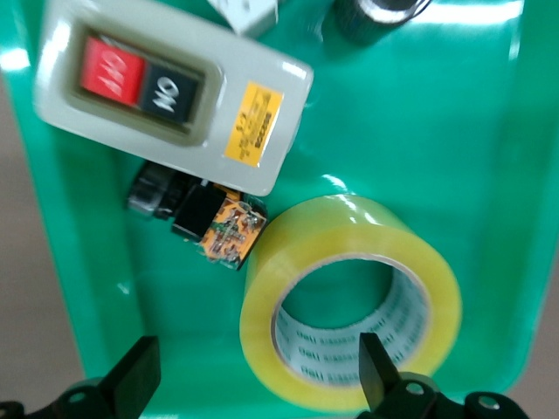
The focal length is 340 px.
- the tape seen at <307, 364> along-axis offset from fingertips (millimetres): 27
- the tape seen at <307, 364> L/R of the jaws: right
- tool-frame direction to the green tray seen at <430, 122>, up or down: up
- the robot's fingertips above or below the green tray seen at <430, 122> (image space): below
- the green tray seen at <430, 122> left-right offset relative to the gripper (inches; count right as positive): 3
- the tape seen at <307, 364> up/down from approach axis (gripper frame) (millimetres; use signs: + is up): -27
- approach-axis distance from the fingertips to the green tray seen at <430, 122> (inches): 1
